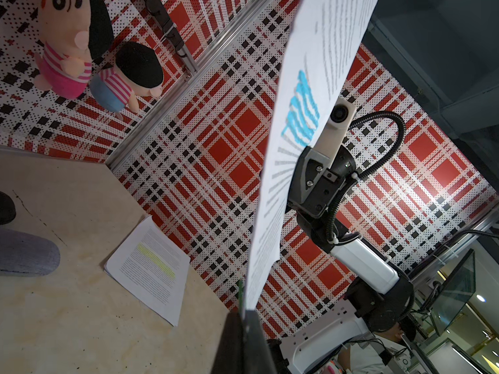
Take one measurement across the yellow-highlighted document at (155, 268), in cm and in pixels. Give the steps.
True size ≈ 21.5 cm
Edge pixels: (124, 241), (183, 292)
Apparent size = √((183 - 124)² + (292 - 241)²) = 78 px
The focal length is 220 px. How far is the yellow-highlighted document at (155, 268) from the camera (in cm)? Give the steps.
Depth = focal length × true size / apparent size = 220 × 21.5 / 78 = 60.6 cm
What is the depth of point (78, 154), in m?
0.722
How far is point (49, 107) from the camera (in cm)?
55.4
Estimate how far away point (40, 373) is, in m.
0.293
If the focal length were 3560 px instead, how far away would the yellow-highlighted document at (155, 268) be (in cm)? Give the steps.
Depth = focal length × true size / apparent size = 3560 × 21.5 / 78 = 981.3 cm
